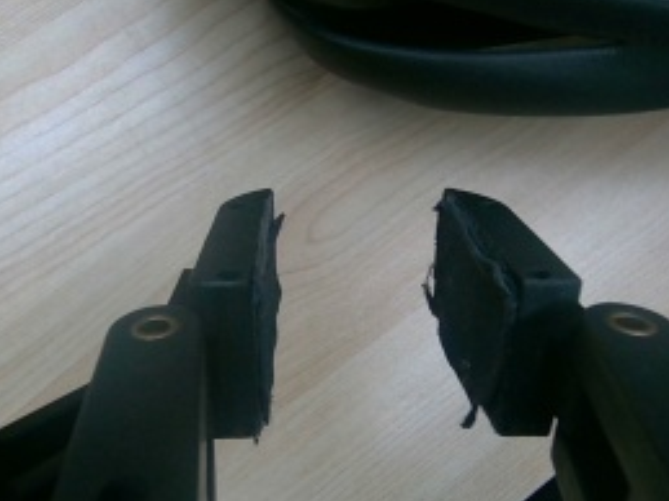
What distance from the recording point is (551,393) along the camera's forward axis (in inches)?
3.41

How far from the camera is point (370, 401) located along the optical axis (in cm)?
21.5

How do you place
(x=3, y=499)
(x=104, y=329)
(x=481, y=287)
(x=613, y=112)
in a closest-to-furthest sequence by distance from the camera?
(x=3, y=499)
(x=481, y=287)
(x=613, y=112)
(x=104, y=329)

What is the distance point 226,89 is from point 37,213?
87 millimetres

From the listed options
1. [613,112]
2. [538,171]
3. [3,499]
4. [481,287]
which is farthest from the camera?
[538,171]

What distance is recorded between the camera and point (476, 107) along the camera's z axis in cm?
18.9

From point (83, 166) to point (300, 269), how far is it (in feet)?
0.31

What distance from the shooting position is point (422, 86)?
0.611ft

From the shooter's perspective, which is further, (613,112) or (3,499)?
(613,112)

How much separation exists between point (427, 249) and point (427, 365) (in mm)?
45

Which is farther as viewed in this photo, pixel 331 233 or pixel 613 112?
pixel 331 233

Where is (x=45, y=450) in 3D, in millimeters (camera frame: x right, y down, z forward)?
(-37, 25, 70)

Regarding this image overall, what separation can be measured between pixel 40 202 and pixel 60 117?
0.04m

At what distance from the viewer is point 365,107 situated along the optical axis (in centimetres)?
22.8

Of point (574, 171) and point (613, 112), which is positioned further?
point (574, 171)

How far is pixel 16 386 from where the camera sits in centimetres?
20.4

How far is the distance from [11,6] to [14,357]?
139 mm

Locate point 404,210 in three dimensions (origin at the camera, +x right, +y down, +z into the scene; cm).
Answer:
(2.8, -1.6, 22.5)

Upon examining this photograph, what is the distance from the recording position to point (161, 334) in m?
0.08

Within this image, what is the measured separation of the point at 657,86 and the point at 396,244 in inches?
4.02

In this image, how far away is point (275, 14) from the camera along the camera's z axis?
0.23 meters

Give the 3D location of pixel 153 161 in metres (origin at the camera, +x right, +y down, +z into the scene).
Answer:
(-0.071, -0.035, 0.218)

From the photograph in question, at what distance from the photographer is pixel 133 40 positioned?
0.22 meters
